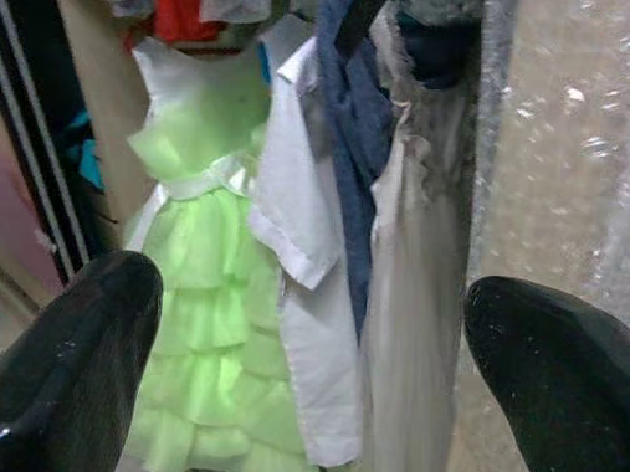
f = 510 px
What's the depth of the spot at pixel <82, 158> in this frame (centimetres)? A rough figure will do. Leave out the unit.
98
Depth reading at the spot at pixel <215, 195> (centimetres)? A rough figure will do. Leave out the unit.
73
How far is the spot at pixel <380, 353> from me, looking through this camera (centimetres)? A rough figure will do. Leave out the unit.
55
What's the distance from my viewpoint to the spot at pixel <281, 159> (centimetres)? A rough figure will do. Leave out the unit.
49
